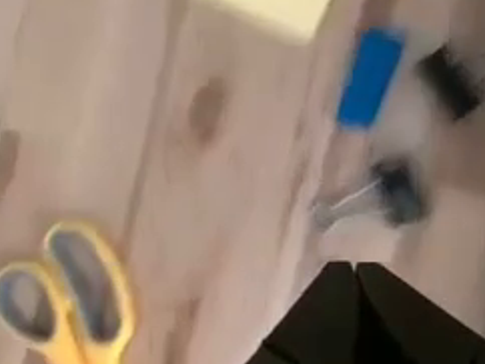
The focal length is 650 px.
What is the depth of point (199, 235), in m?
0.33
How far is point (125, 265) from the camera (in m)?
0.34
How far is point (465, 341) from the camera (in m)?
0.07
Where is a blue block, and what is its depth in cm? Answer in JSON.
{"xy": [379, 51], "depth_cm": 31.6}
